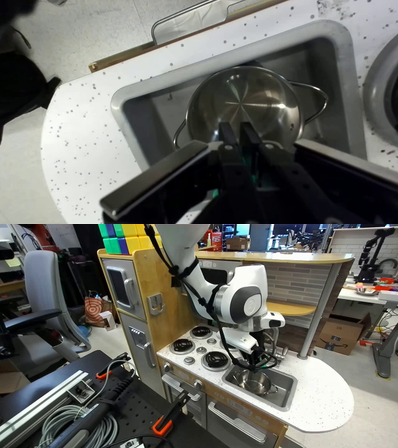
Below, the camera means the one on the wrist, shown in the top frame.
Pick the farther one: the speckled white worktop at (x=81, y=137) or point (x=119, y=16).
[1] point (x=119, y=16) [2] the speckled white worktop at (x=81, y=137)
1
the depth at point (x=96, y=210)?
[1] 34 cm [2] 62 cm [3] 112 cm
1
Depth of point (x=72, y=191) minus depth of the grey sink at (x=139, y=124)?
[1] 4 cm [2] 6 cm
1
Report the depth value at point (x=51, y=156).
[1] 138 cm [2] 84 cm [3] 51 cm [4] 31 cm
4
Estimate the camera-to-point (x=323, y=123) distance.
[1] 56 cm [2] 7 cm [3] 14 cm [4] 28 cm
4
